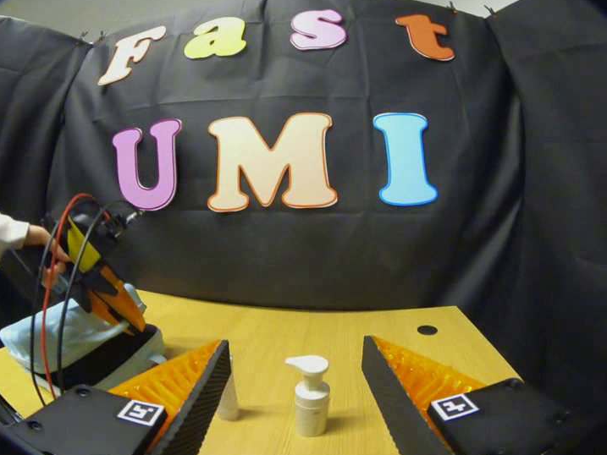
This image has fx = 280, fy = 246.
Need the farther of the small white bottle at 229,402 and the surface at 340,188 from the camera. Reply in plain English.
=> The surface at 340,188, it's more distant.
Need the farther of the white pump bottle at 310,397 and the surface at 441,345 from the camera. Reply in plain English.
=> The surface at 441,345, it's more distant.
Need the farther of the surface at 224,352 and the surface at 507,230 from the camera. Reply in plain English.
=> The surface at 507,230, it's more distant.
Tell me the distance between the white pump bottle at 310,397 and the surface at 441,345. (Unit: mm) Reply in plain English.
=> 453 millimetres
